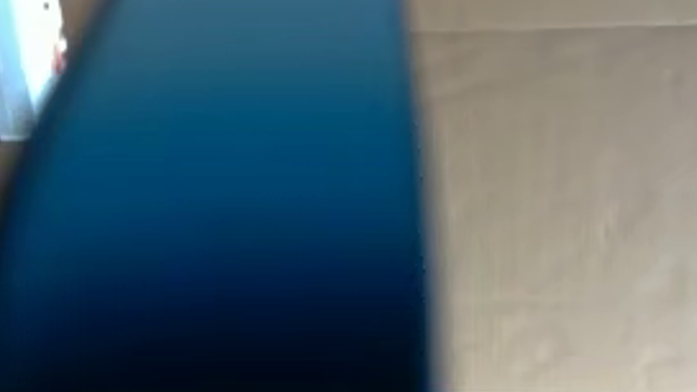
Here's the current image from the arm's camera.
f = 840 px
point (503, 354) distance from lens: 96.0 centimetres
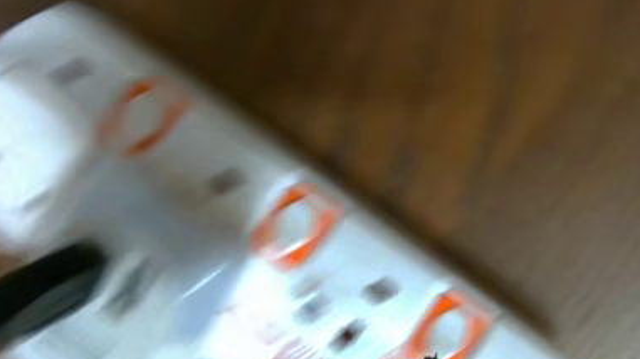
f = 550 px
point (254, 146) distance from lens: 16.6 centimetres
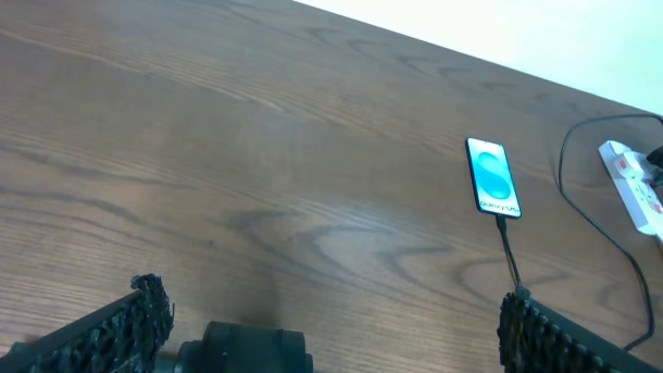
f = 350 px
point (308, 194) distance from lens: 49.5 centimetres
